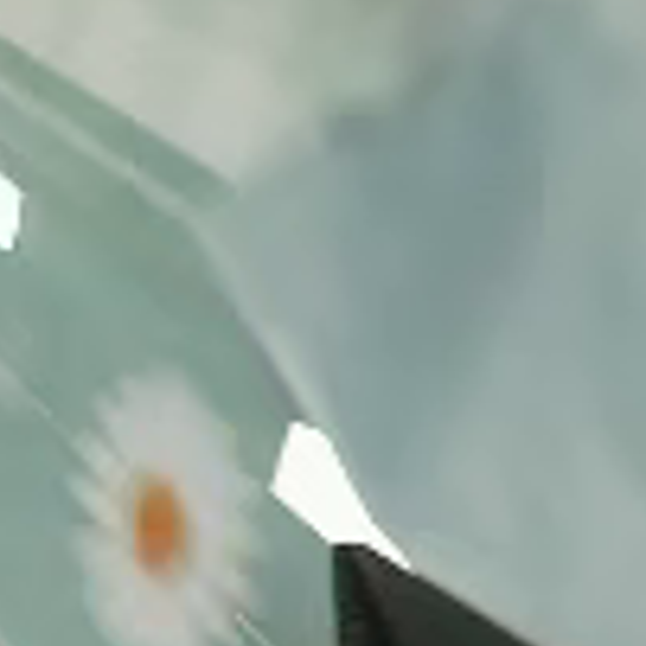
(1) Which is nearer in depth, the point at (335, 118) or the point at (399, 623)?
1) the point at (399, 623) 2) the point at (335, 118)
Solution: 1) the point at (399, 623)
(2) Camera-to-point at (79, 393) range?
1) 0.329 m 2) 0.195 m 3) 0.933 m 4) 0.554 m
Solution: 4) 0.554 m
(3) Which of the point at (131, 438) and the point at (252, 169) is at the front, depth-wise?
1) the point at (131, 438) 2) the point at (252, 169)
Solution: 2) the point at (252, 169)
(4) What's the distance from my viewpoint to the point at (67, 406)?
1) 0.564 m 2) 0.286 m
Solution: 1) 0.564 m
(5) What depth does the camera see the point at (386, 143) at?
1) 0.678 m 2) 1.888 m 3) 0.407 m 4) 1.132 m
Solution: 3) 0.407 m
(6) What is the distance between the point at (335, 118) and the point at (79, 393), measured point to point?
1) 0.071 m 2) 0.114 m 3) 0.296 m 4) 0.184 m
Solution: 4) 0.184 m
